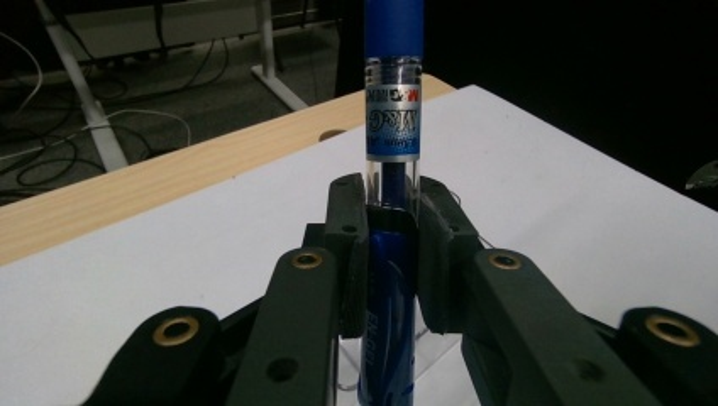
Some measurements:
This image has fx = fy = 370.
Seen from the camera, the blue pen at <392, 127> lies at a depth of 3.7 in.
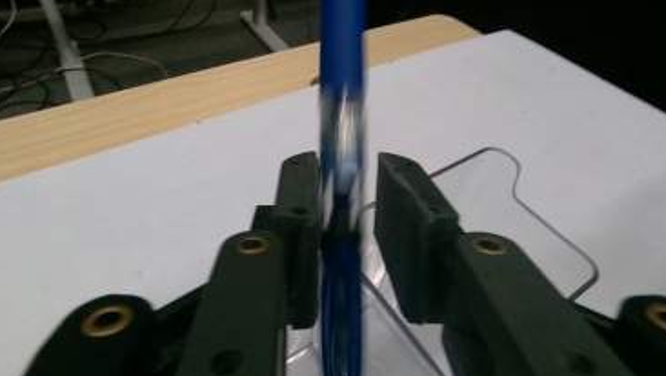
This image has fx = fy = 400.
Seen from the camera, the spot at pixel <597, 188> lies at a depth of 12.2 in.
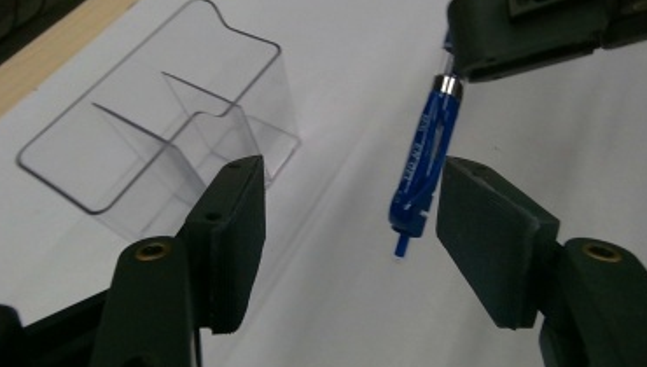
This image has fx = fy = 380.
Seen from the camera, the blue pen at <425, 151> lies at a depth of 5.2 in.
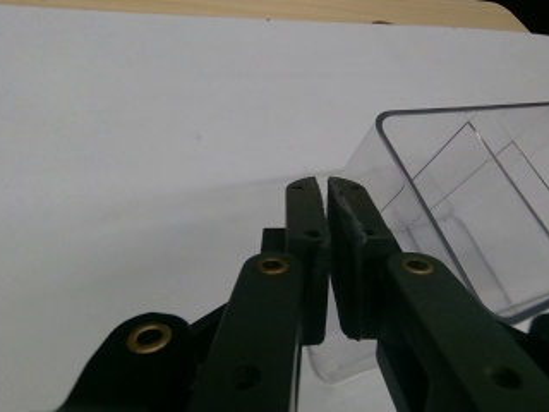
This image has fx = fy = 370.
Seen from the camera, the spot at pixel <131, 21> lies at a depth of 9.7 in.
